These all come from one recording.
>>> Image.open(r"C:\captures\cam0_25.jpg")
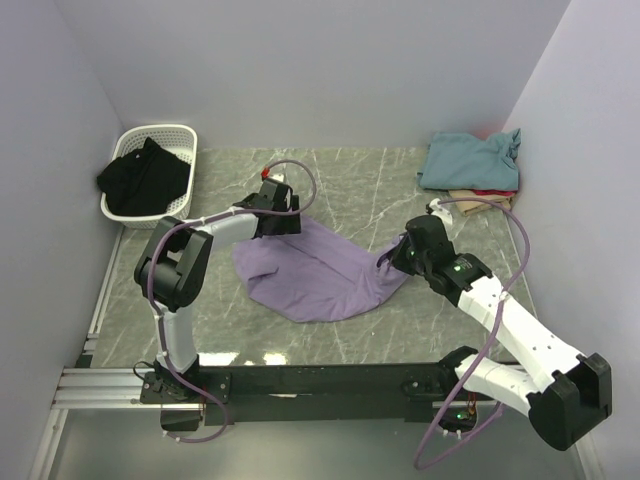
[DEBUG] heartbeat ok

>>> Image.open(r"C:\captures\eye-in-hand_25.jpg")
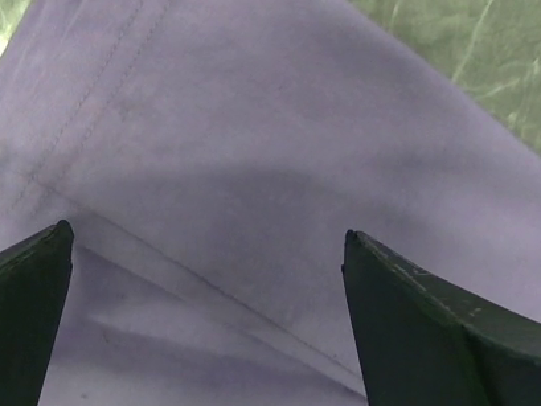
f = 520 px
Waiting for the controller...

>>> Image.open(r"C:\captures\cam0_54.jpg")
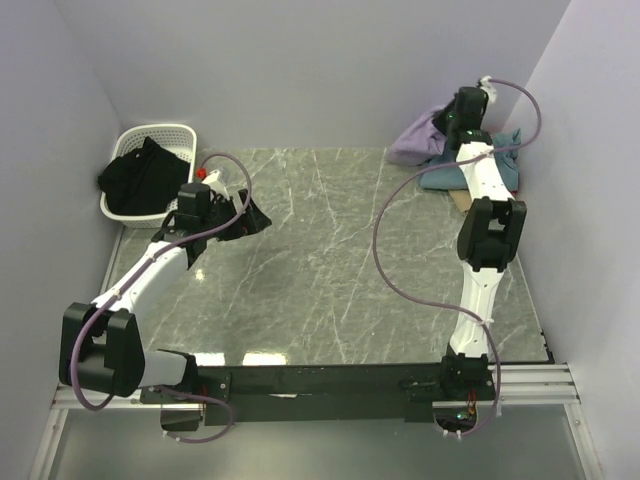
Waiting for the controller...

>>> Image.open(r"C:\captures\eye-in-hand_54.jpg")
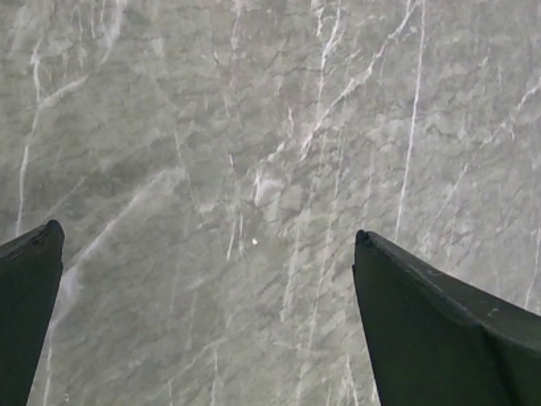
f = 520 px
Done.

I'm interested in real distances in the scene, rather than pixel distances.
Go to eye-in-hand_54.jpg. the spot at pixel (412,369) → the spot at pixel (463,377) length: 2.1 centimeters.
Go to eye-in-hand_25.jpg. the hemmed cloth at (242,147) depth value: 16.2 centimeters.
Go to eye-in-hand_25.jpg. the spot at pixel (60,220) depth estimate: 15.4 centimeters.
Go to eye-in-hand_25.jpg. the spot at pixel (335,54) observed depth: 16.1 centimeters.
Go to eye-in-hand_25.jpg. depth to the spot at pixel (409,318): 9.9 centimeters.
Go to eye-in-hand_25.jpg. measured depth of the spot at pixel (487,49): 17.1 centimeters.
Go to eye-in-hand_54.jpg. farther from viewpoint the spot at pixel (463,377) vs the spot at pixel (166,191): The spot at pixel (166,191).
